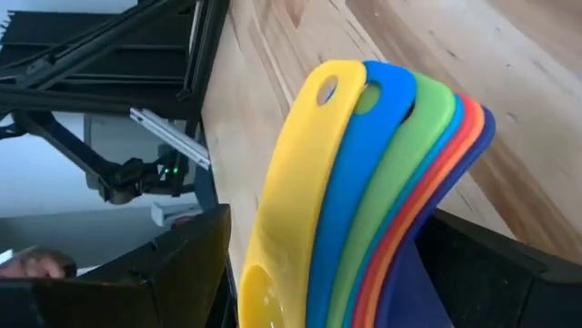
farther of the point at 197,44 and the fan @ 328,223: the point at 197,44
depth at the point at 91,251: 123.7in
camera distance difference the point at 9,177 vs the point at 105,127: 37.6in
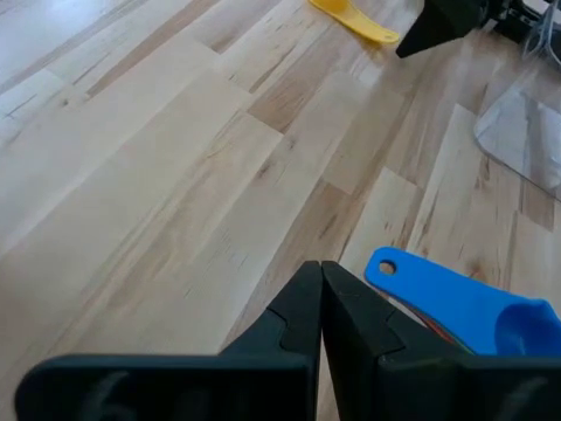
farther of the point at 124,135 and the light blue cup @ 473,310: the point at 124,135
depth at the point at 85,340: 8.2in
